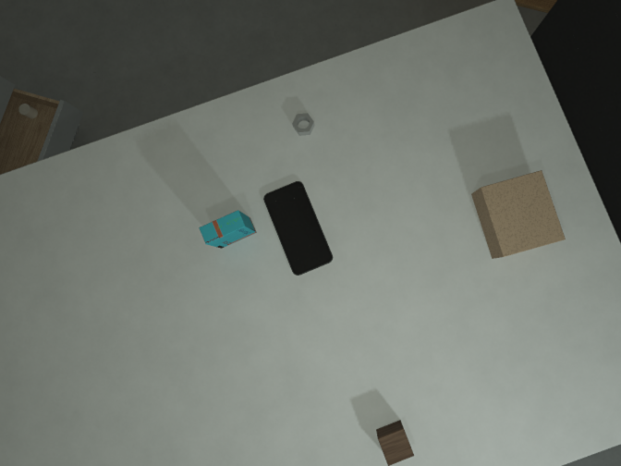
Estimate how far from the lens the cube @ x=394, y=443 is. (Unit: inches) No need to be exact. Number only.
25
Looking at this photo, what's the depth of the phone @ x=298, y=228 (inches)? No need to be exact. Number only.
28
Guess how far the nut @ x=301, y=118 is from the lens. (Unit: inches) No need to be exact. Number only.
29
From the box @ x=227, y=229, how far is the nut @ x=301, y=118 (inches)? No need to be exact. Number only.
9
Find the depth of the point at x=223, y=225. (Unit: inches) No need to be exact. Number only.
26
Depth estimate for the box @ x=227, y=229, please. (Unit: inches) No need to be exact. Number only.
26
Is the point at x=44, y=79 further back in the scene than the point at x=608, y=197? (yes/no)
yes
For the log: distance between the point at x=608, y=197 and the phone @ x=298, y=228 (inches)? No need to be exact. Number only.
27
